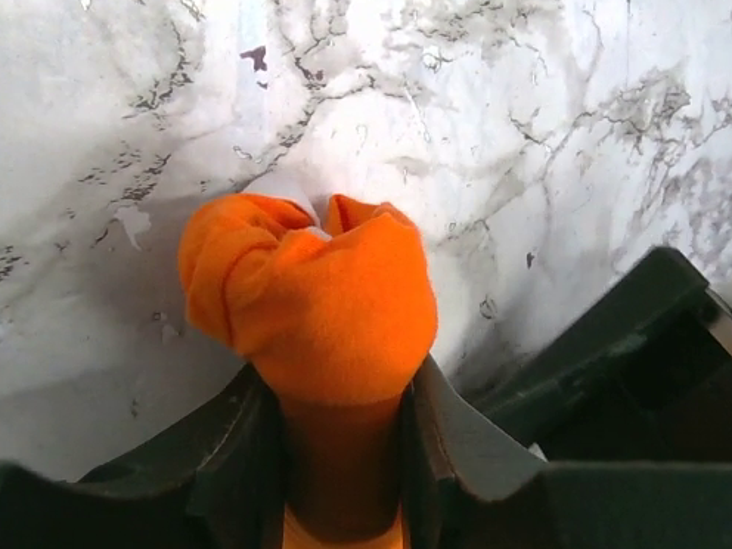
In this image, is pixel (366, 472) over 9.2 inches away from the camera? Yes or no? No.
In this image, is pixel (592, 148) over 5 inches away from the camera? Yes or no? Yes.
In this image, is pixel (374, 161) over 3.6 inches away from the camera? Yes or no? Yes.
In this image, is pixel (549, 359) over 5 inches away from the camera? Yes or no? Yes.
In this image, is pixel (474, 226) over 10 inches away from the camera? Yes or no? No.
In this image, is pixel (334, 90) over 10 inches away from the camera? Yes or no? No.
